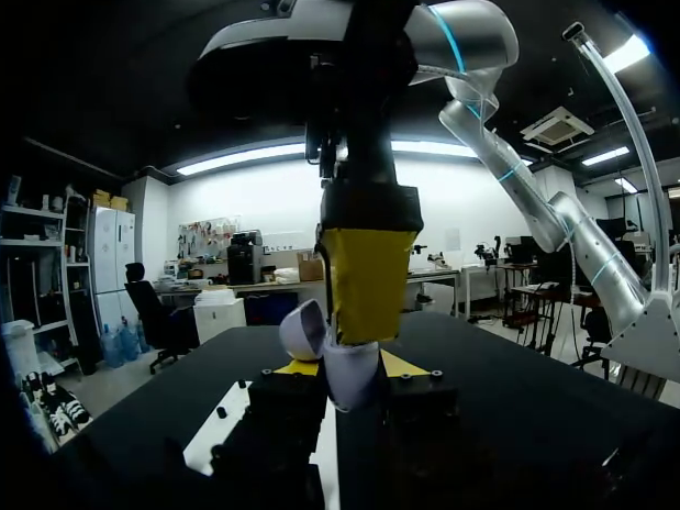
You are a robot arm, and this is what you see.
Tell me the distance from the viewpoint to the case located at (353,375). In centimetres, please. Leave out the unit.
8.2
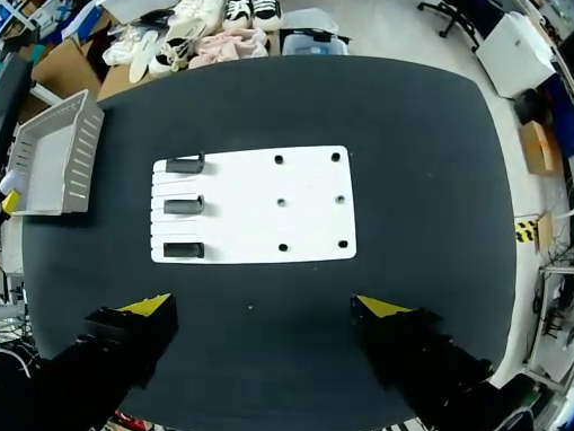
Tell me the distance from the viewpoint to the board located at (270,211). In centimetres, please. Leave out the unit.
32.2
